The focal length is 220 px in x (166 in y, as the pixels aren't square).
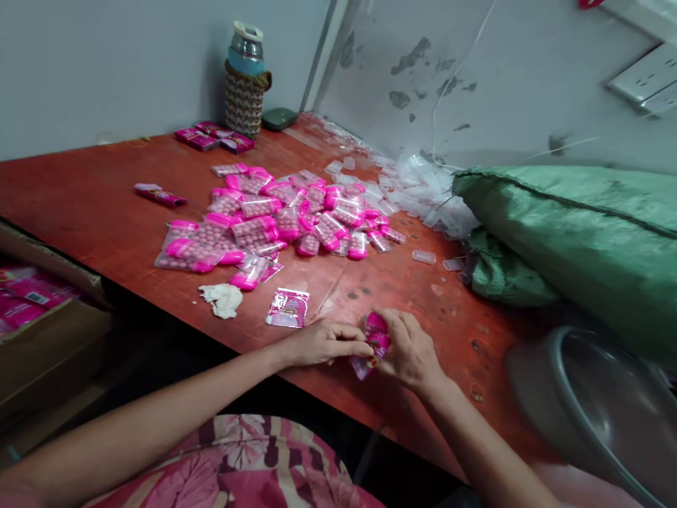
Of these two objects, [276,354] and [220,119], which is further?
[220,119]

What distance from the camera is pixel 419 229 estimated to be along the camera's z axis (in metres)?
0.613

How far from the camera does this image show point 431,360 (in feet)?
0.885

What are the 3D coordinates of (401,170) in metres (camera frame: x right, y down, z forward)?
(0.213, -0.381, 0.751)

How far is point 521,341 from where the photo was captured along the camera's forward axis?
19.05 inches

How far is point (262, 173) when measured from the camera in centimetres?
44.6

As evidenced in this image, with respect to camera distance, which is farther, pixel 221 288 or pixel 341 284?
pixel 341 284

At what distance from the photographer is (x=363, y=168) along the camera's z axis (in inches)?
26.98

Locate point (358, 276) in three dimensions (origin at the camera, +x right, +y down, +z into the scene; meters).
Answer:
(0.039, 0.058, 0.434)

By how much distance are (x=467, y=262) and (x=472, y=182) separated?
0.268m

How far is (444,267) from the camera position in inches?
21.48

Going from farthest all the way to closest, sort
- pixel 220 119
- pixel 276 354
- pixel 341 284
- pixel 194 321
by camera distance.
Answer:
pixel 220 119
pixel 341 284
pixel 194 321
pixel 276 354

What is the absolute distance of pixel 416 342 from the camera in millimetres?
267

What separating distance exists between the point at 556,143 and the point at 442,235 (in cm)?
46.4

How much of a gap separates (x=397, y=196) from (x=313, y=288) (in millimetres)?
443

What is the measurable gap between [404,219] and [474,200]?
175 mm

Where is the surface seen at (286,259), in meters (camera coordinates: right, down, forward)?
(-0.093, 0.014, 0.392)

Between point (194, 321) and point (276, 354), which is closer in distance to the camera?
point (276, 354)

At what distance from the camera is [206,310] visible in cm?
29.6

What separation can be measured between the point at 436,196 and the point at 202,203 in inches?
25.66

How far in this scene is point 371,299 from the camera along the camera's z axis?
0.410 meters

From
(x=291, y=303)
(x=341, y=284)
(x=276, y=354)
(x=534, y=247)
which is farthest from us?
(x=534, y=247)

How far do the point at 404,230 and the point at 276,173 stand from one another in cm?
37.1
